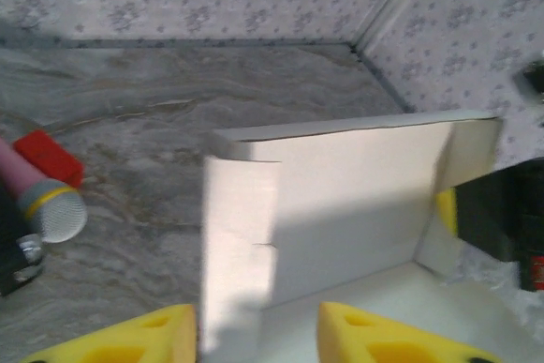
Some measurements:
### From the camera's view, which side of the small red block at pixel (36,146), left or right, is nearer to the gripper? Return JSON.
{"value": "right"}

### Suppose the picture is shown in a mirror. Does the small red block at pixel (36,146) then appear on the left? Return JSON.
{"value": "no"}

